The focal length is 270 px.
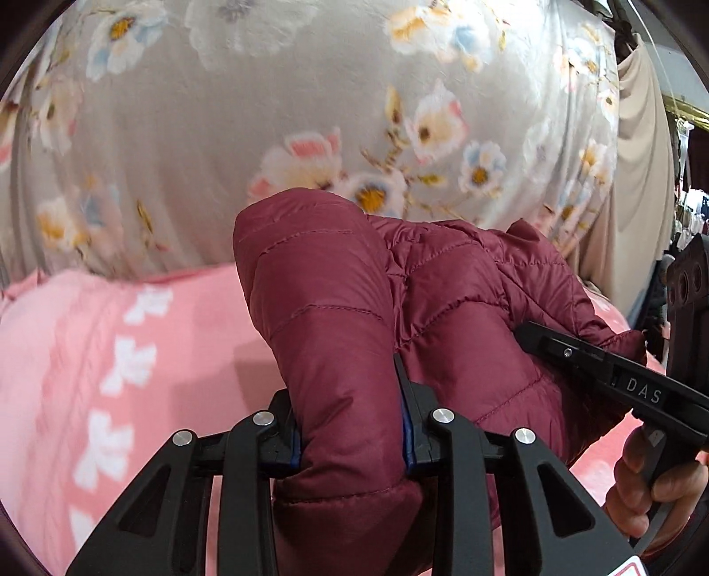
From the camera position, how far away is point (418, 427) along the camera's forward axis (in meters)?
0.075

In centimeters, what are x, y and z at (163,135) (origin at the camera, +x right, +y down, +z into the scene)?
(-32.0, -26.9, 31.1)

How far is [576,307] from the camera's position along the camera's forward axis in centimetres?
13.9

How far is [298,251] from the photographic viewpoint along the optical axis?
12.5 cm

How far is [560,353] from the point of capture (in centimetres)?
11.8

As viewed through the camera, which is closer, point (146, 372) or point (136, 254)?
point (146, 372)

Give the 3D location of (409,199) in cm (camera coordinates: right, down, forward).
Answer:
(12.3, -22.6, 59.5)

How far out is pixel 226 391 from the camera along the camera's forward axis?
311 mm

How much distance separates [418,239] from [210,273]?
487 mm

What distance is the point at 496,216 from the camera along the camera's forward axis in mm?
671

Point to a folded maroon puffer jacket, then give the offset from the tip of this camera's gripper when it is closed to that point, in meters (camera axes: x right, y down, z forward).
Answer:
[465,301], offset (0.059, -0.032, 0.008)

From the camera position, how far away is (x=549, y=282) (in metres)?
0.155

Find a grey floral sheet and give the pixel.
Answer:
(266, 111)

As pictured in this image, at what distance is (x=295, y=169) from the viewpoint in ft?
1.467

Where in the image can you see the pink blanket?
(111, 355)

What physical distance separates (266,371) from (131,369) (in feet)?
0.718

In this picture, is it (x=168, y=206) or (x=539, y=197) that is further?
(x=539, y=197)

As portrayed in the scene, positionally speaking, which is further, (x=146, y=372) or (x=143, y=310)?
(x=143, y=310)

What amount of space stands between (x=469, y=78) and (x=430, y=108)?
13.8cm

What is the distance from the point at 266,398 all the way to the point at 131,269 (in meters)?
0.445
